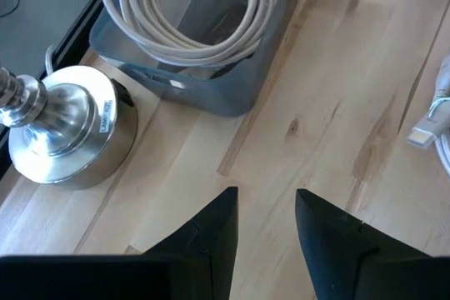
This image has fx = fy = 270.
For alignment with the grey bin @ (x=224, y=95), what lateral step should the arm take in cm? Answer in a sentence.
Laterally, the grey bin lies away from the gripper tips by 2.5 centimeters left.

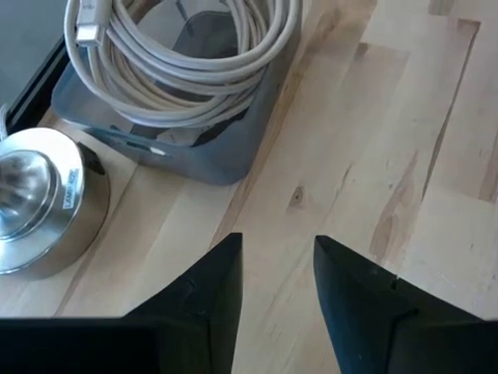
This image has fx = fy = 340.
For alignment with the grey bin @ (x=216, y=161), what lateral step should the arm take in cm? Answer in a sentence.
Laterally, the grey bin lies away from the gripper tips by 3.3 centimeters left.

